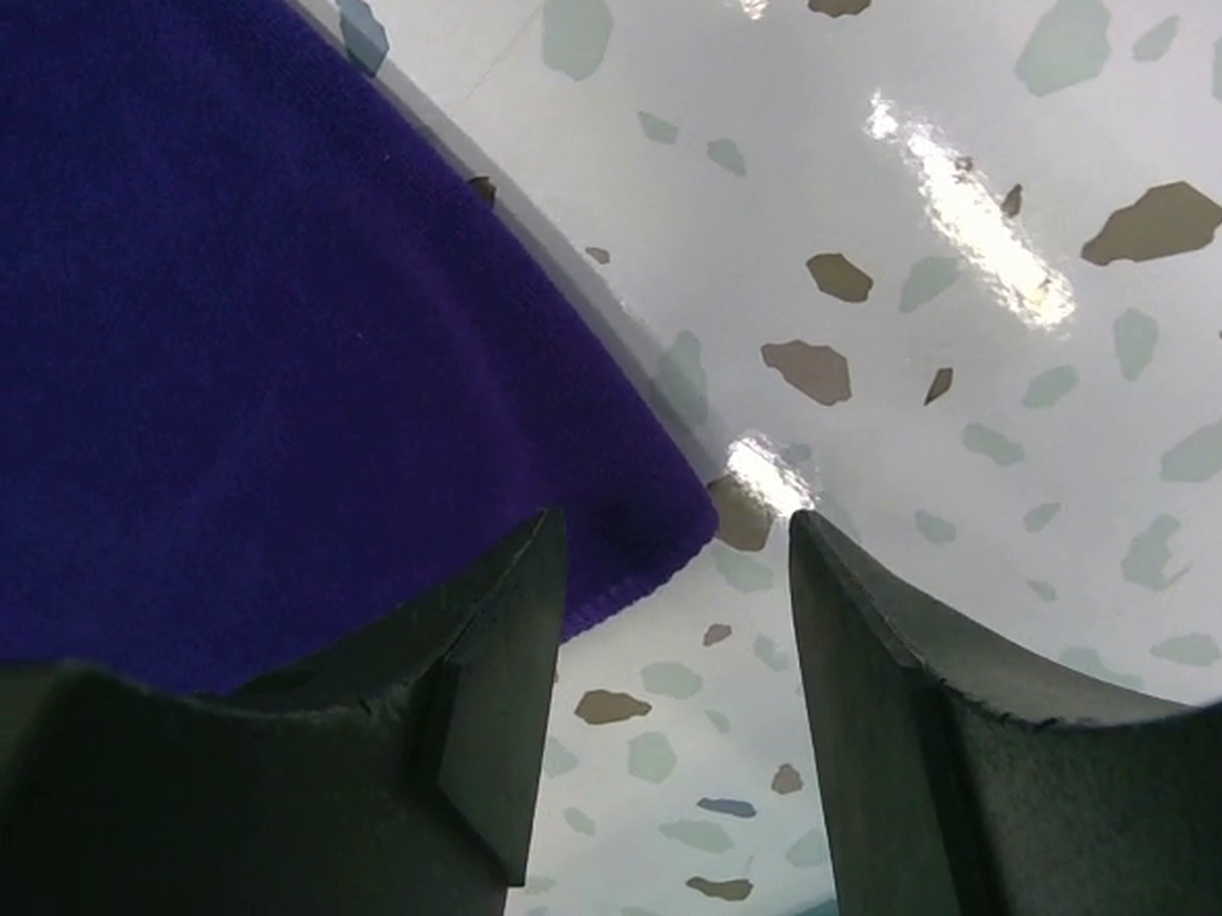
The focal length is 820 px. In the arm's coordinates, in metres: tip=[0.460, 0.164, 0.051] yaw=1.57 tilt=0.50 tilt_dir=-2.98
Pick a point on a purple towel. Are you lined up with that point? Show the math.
Purple towel: pixel (298, 379)
Where the gripper would land: (690, 453)
Error right in the image ≈ -0.089 m
Error up in the image ≈ 0.014 m
Image right, in the arm's axes = (cos(yaw), sin(yaw)) = (cos(1.57), sin(1.57)) = (0.001, 1.000)
Image up, in the arm's axes = (-sin(yaw), cos(yaw)) = (-1.000, 0.001)
Move = error right × image right + error up × image up = -0.089 × (0.001, 1.000) + 0.014 × (-1.000, 0.001) = (-0.014, -0.089) m
New position = tip + move = (0.460, 0.164) + (-0.014, -0.089) = (0.446, 0.075) m
Length of the move = √((-0.014)² + (-0.089)²) = 0.090 m
Lined up (within 0.02 m)? 0.090 ≥ 0.02, so no
